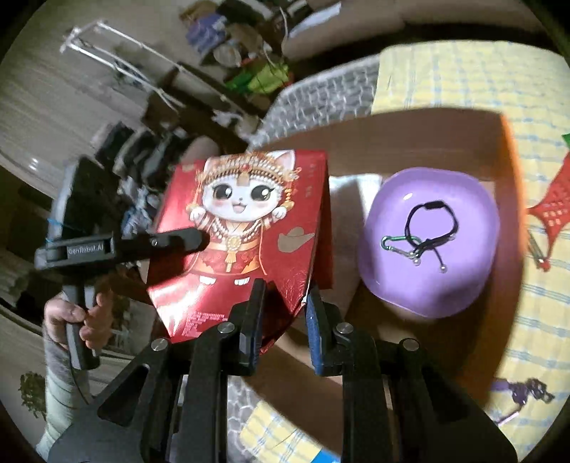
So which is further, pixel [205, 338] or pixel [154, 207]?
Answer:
Pixel [154, 207].
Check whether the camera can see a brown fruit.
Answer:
No.
